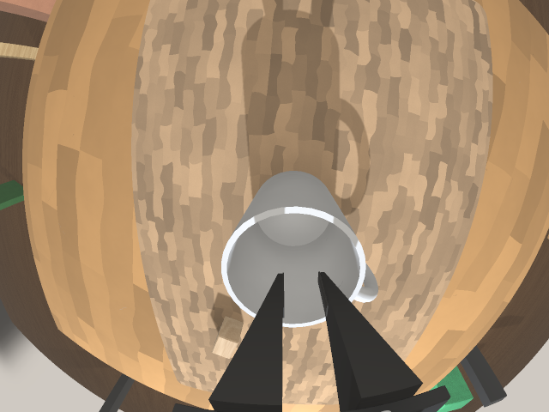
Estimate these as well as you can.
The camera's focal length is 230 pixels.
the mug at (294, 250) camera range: 207 millimetres
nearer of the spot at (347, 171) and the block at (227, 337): The spot at (347, 171)
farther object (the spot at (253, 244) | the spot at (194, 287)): The spot at (194, 287)
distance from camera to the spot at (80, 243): 248 millimetres
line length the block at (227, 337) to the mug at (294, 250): 126 millimetres
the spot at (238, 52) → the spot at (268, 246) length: 171 millimetres
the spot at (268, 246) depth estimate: 197 millimetres
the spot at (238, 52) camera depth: 170 millimetres
